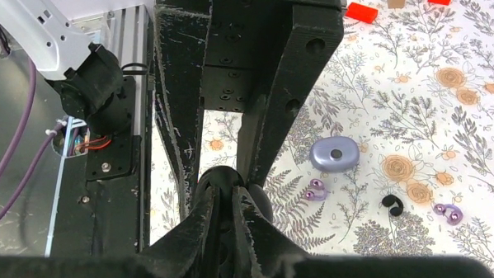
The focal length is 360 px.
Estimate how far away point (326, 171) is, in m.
0.474
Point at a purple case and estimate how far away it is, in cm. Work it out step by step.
Location: (335, 154)
Edges: (309, 154), (359, 154)
Apparent span = 359 − 309 = 50 px
Physical span ≈ 6.4 cm
Depth = focal length × physical span / apparent span = 360 × 6.4 / 50 = 46.1 cm
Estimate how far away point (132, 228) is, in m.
0.476
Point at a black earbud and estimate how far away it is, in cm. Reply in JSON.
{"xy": [391, 200], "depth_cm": 43.8}
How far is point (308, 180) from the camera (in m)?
0.476
